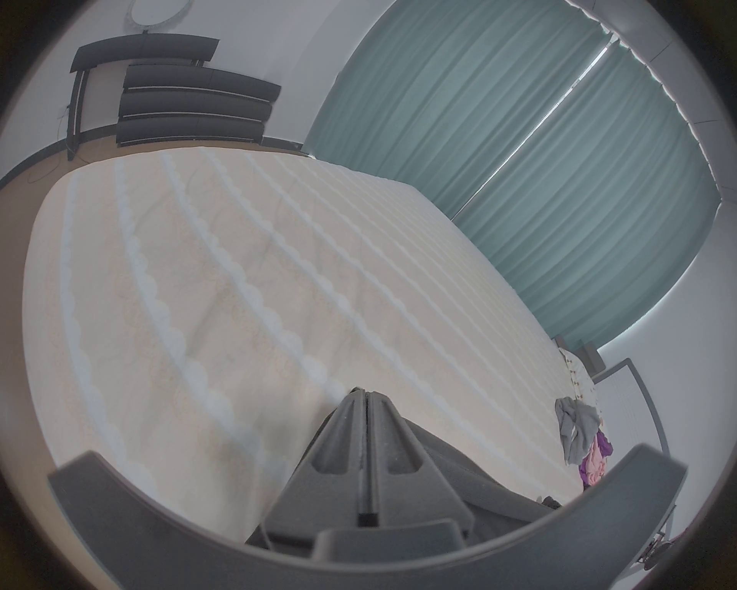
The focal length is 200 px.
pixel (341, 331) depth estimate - 20.3 cm.
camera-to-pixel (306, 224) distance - 28.2 cm.
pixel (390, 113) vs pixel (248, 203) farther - Pixel (390, 113).
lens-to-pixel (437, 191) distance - 137.8 cm.
